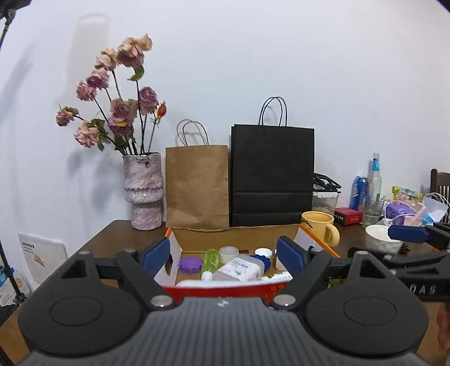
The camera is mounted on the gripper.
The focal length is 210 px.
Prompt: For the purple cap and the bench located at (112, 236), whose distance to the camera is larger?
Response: bench

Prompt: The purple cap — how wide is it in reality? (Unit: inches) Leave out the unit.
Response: 1.9

